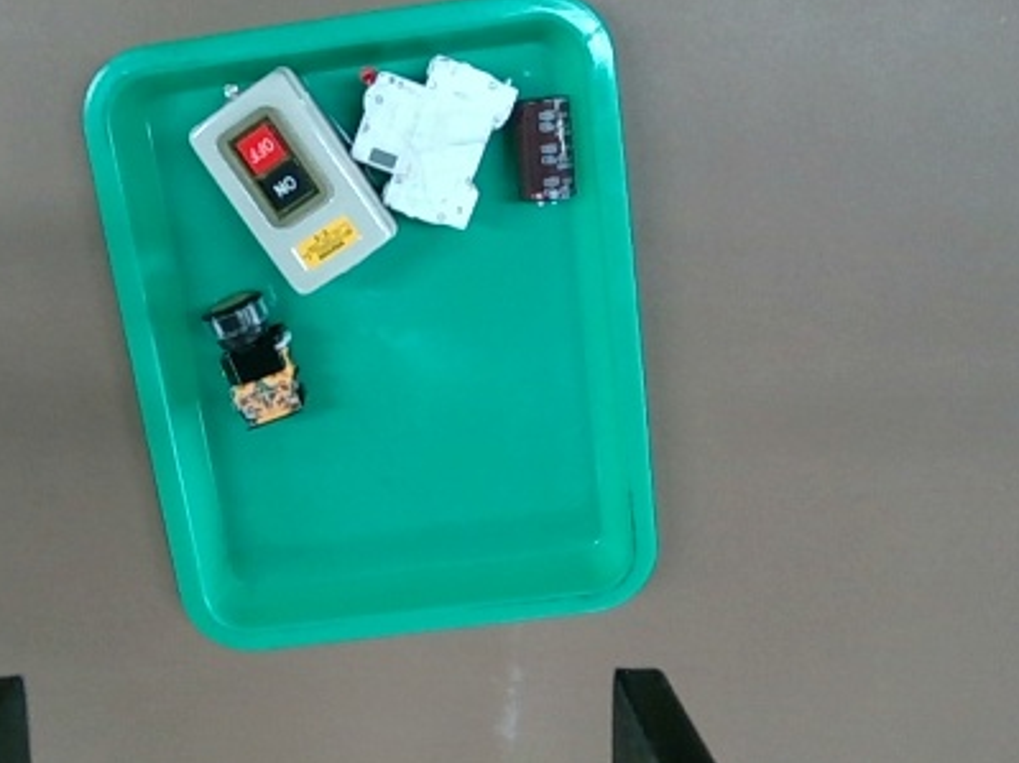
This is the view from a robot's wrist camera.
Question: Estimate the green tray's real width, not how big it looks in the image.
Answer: about 26.6 centimeters

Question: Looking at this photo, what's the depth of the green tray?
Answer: about 53.6 centimeters

